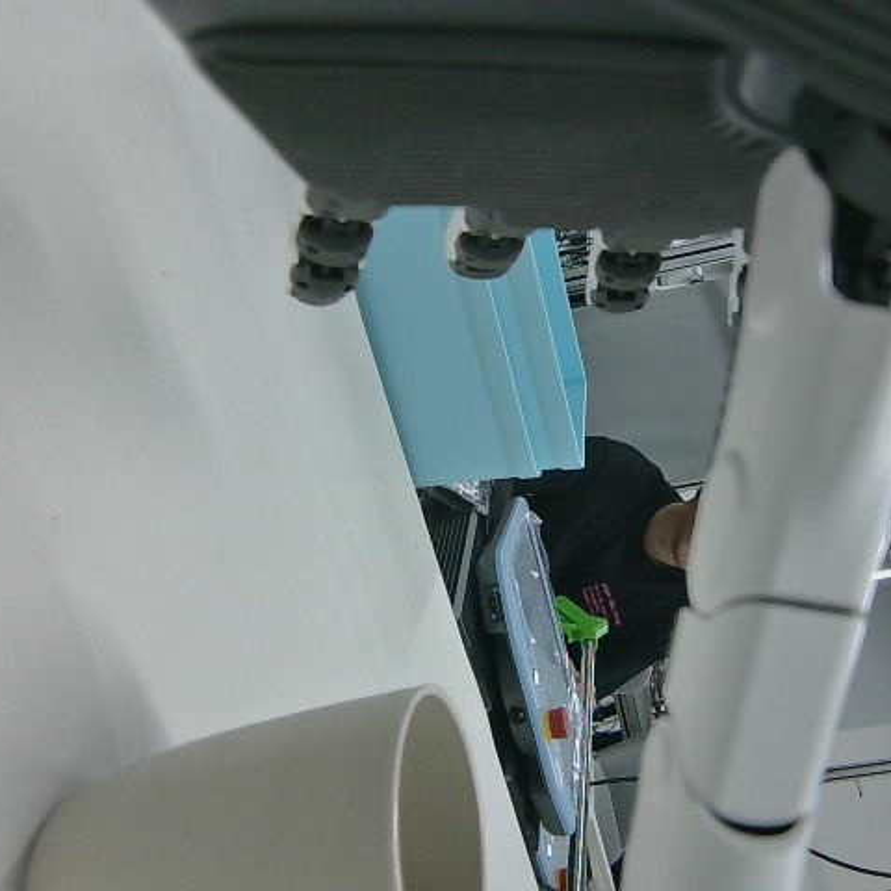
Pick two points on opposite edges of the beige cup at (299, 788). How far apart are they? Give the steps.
Physical span: about 11.0 cm
Opposite edges: (90, 788), (474, 788)
Span in the image = 474 - 90 = 384 px
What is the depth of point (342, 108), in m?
0.08
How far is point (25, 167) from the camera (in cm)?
27.4
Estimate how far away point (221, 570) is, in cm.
34.3
